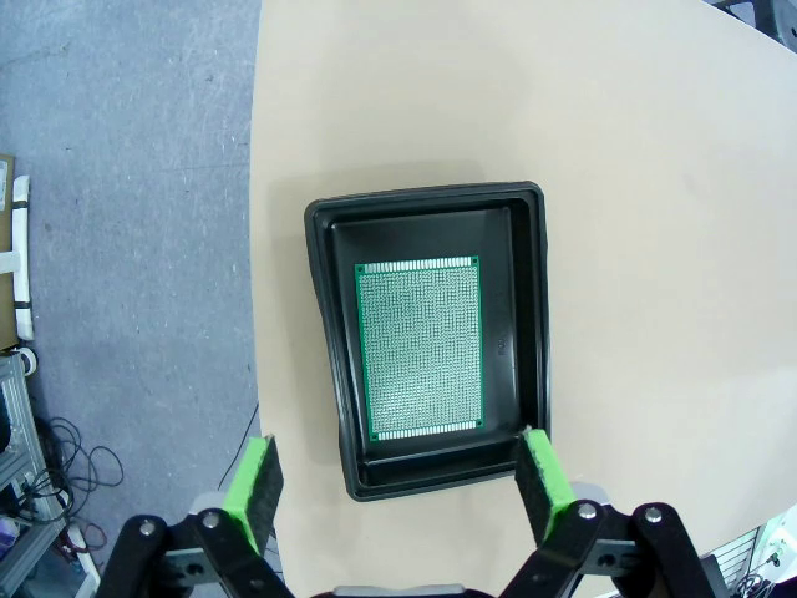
Q1. Before the grasp: does the pale grey-green BCB fit within a 1 inch grip aperture? (Y/N)
A1. N.

Q2. Can u tell how long the pale grey-green BCB is
I need it in inches. Digits only.
A2. 4.6

